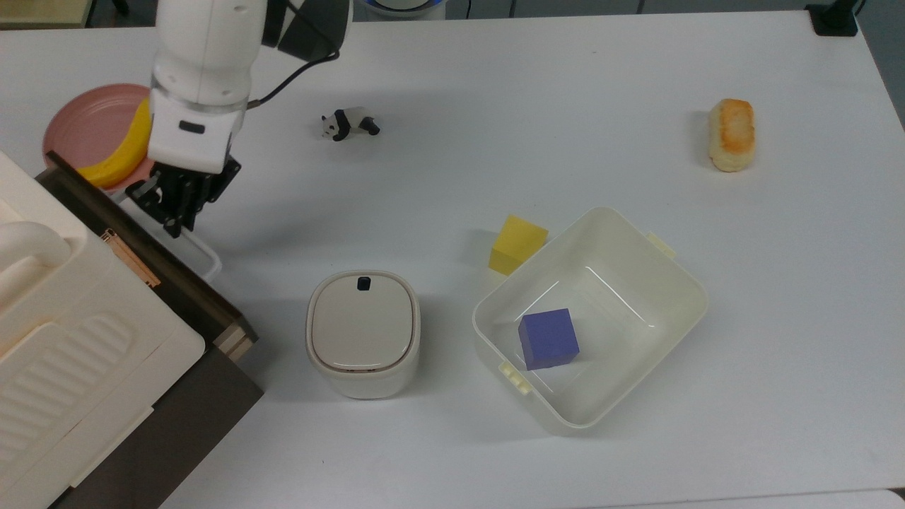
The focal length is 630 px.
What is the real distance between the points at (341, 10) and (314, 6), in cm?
2.7
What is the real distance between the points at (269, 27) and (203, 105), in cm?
10.3
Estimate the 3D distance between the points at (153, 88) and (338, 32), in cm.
18.2
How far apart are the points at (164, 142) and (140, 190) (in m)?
0.12
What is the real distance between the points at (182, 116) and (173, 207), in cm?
16.3
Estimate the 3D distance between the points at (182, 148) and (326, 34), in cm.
17.8
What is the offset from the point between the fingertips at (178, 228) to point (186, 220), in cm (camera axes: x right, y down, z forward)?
1.2, -1.0, -0.8
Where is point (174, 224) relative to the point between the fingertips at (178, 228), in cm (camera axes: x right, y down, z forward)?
0.8, -0.4, -2.7
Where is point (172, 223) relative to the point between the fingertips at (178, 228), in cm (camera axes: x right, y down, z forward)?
0.7, -0.5, -3.2
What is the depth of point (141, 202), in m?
0.65
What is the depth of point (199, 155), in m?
0.56
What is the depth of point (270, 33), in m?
0.61
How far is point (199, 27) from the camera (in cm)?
50.9
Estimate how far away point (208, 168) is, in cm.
57.1
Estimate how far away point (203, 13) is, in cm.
50.2
